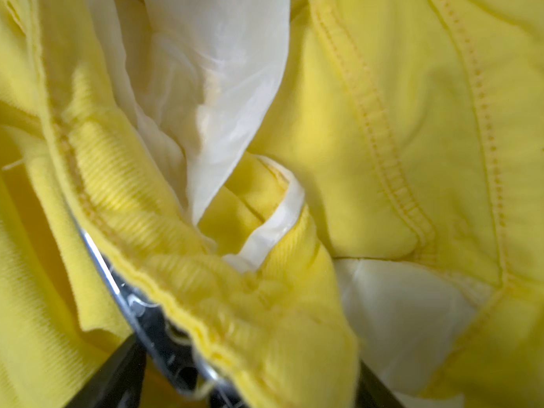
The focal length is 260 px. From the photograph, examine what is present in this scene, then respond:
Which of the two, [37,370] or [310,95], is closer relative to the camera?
[37,370]

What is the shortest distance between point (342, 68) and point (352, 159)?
3.3cm

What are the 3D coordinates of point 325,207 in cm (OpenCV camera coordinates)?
(2.2, 0.1, 11.5)

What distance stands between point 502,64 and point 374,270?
0.261 ft

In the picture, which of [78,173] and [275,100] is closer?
[78,173]

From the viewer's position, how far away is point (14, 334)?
0.075 metres

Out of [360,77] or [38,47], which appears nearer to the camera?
[38,47]

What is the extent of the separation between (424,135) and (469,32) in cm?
3.4

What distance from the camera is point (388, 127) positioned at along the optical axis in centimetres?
10.7

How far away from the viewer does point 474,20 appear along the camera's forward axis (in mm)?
99

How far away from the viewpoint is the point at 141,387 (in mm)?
72

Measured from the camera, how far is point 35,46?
6.0 centimetres

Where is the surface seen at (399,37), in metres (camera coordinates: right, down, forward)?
(0.047, -0.058, 0.104)

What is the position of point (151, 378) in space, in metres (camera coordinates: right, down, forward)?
(-0.038, 0.051, 0.079)

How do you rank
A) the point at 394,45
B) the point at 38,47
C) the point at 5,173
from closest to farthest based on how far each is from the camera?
the point at 38,47
the point at 5,173
the point at 394,45

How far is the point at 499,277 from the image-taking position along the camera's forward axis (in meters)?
0.116

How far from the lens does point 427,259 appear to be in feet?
0.404

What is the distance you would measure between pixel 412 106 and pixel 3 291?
15.6 centimetres

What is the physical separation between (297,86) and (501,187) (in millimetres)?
81

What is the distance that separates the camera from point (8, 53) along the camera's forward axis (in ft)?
0.272

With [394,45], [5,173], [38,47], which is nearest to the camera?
[38,47]

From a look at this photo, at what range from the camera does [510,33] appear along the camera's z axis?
0.096m

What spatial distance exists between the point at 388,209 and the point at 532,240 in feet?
0.151
